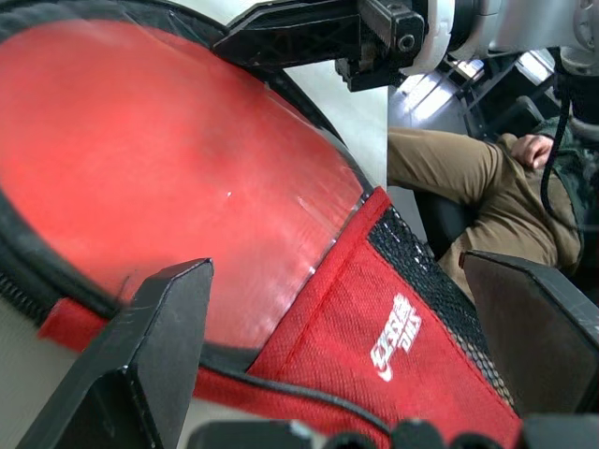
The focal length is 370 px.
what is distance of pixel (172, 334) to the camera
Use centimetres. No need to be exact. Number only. 7
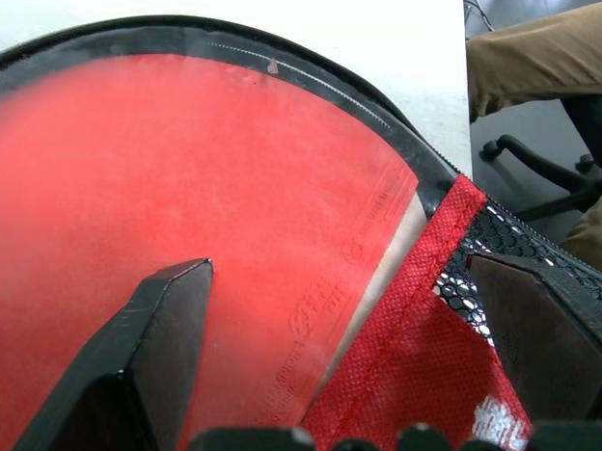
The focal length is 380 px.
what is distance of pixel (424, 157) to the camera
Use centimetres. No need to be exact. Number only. 13
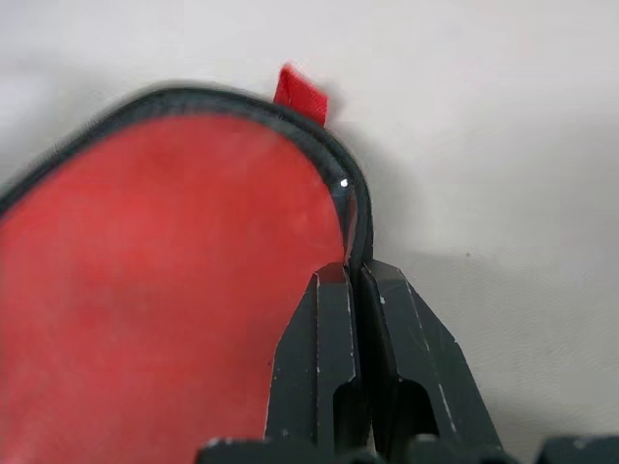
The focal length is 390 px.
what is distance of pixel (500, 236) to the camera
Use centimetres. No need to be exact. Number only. 11
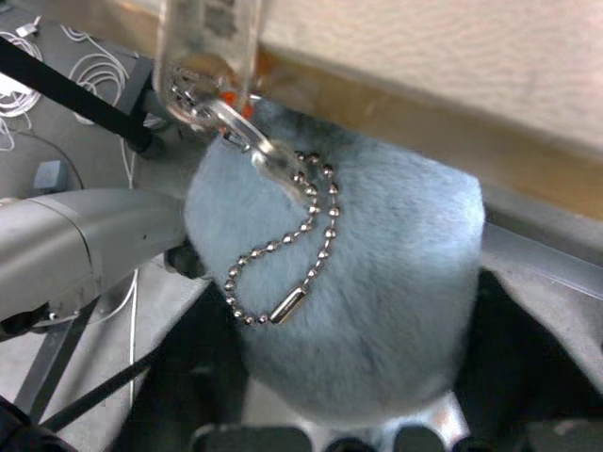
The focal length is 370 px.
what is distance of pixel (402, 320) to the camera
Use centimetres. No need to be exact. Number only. 7
